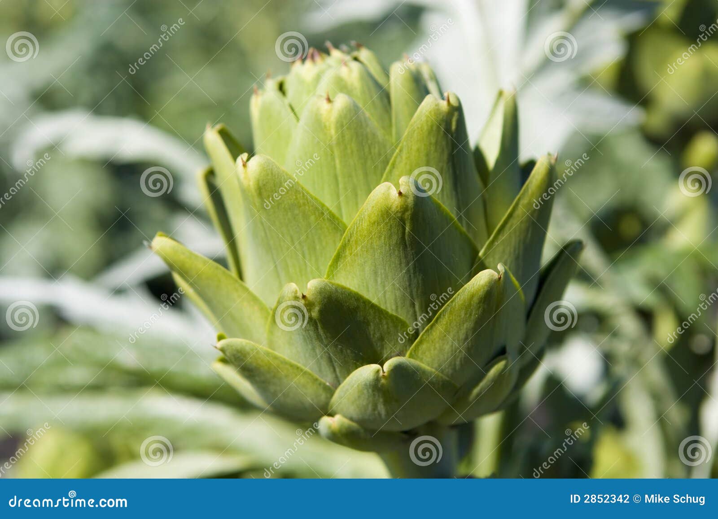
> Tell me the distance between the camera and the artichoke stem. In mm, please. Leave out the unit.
269
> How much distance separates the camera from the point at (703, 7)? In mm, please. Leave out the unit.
373
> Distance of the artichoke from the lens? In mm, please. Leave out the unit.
244
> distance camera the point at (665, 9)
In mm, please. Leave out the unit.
374
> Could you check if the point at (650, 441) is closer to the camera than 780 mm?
Yes.
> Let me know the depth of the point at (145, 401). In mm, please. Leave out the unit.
356
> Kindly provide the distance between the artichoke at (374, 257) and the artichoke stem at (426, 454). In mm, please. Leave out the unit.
58
